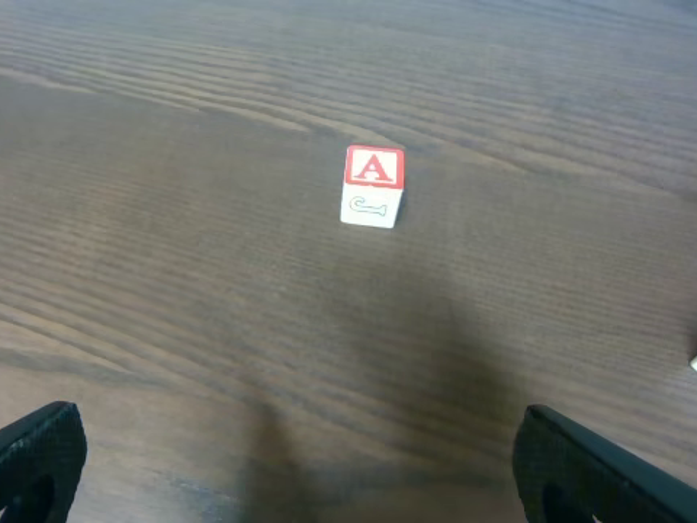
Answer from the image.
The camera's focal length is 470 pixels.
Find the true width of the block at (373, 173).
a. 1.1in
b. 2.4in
a.
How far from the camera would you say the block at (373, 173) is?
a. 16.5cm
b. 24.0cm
b.
